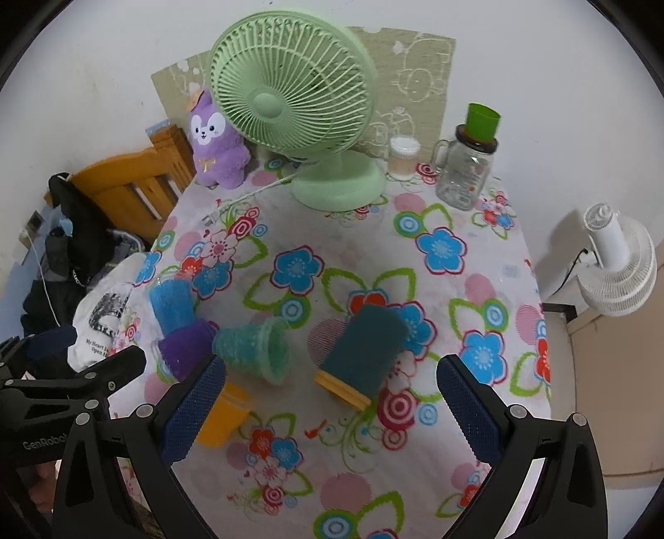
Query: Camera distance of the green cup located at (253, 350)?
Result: 24.6 centimeters
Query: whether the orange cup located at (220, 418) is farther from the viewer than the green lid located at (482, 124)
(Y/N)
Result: N
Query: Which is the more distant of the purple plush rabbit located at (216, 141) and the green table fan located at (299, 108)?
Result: The purple plush rabbit
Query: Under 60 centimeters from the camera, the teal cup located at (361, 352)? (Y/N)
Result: Y
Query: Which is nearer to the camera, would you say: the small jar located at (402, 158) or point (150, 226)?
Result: The small jar located at (402, 158)
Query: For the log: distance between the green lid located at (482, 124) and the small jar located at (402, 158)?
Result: 16.5 centimeters
